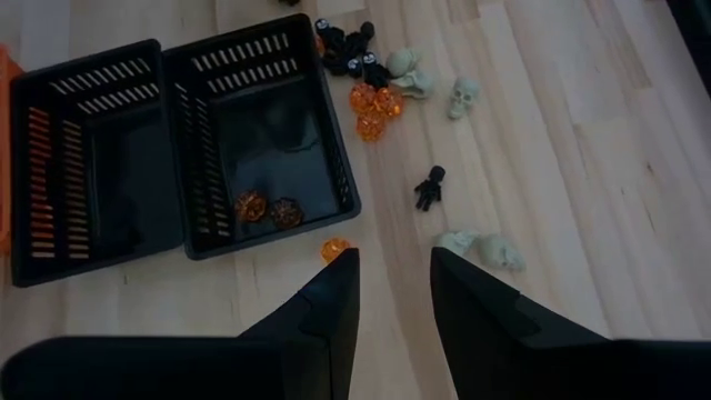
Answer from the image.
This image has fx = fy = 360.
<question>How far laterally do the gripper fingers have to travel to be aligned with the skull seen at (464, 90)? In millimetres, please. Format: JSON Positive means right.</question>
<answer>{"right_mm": 73}</answer>
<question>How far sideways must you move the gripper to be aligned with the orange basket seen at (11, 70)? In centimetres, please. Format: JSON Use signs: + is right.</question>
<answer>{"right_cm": -26.2}</answer>
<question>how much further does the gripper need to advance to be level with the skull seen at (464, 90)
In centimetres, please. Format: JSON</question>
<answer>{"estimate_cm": 20.0}</answer>
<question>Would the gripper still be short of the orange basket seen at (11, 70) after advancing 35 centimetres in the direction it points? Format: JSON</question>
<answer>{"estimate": false}</answer>
